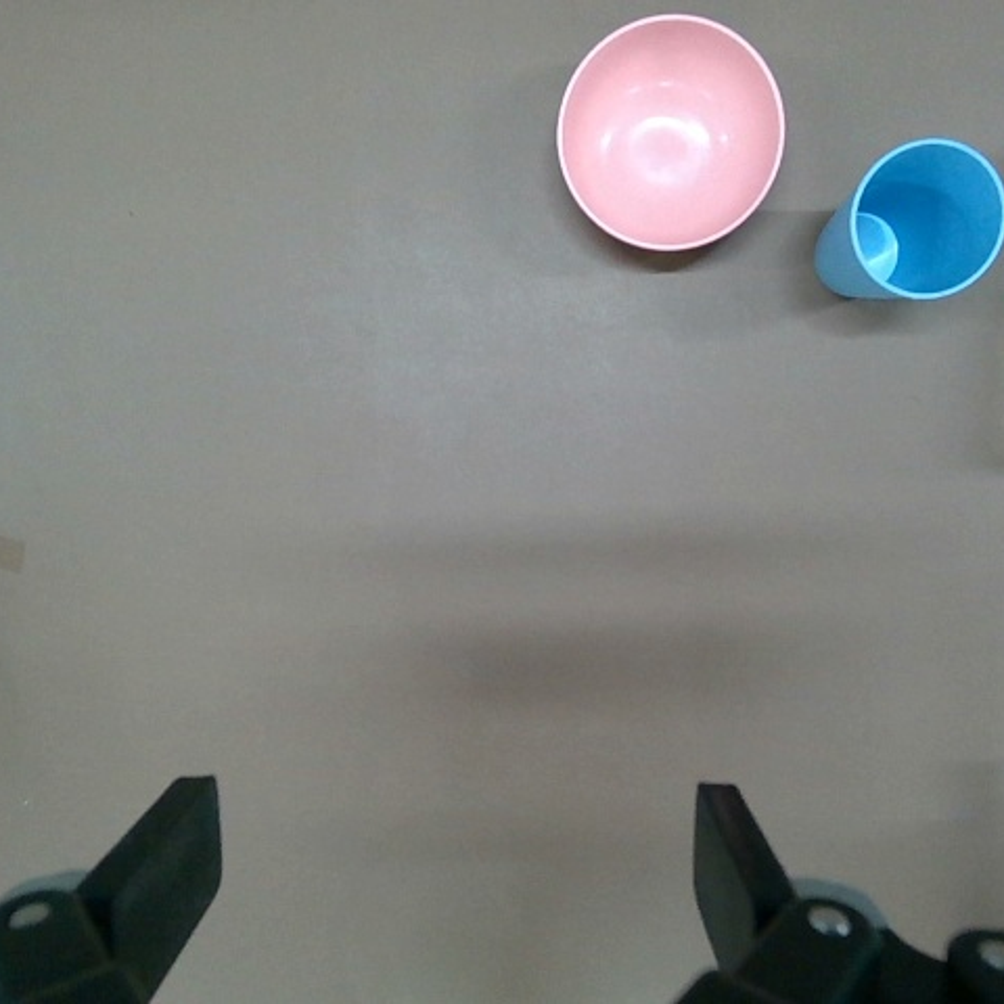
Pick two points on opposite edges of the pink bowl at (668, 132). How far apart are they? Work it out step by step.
Physical size ≈ 13.6 cm
Opposite edges: (557, 133), (785, 133)
Size in the image = 785 - 557 = 228 px
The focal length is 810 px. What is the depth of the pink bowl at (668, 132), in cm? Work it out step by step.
Distance from the camera = focal length · physical size / size in the image = 810 · 13.6 / 228 = 48.3 cm
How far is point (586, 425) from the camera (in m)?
0.557
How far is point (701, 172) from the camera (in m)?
0.520
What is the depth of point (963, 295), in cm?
53.7
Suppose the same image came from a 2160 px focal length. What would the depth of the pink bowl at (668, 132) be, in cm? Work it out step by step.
Distance from the camera = focal length · physical size / size in the image = 2160 · 13.6 / 228 = 128.8 cm
